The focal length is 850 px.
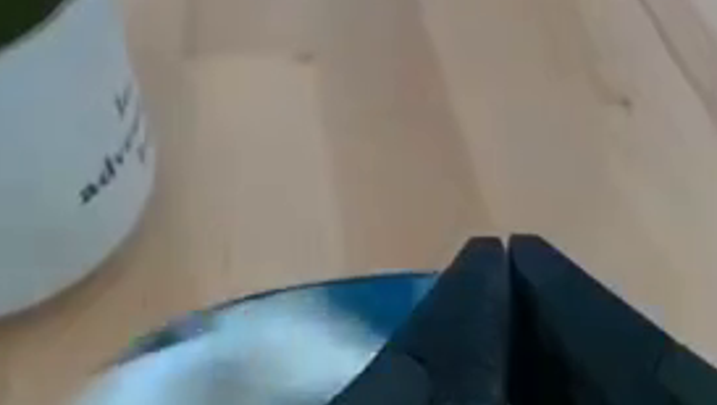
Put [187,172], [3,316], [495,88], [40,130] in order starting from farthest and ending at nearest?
1. [495,88]
2. [187,172]
3. [3,316]
4. [40,130]

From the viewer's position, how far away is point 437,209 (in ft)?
0.927

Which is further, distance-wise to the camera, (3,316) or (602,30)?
(602,30)

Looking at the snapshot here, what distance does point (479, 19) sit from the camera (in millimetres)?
346

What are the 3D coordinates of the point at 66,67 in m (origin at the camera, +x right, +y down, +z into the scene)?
(-0.069, -0.033, 0.206)

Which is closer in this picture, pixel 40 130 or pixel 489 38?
pixel 40 130

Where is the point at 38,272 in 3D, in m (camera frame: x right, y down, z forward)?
(-0.086, 0.018, 0.238)

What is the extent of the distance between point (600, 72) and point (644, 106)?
0.023 meters

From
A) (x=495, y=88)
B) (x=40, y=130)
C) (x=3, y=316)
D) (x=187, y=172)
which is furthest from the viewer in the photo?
(x=495, y=88)

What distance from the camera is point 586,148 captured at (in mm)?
302

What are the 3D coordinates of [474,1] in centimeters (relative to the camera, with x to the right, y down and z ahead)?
(4.9, -8.5, 35.3)

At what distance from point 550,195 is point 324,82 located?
94 mm

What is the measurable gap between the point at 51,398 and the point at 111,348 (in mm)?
20

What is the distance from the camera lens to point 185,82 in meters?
0.317

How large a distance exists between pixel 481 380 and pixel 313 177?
0.223 meters

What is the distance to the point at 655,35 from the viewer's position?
13.50 inches

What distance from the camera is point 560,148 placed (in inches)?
11.86

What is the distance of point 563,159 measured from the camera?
0.298 m

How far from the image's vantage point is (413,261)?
0.883 ft

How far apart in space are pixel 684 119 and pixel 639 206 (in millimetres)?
50

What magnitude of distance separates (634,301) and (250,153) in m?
0.135

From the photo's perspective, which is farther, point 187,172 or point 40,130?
point 187,172

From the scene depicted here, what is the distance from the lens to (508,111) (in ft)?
1.025
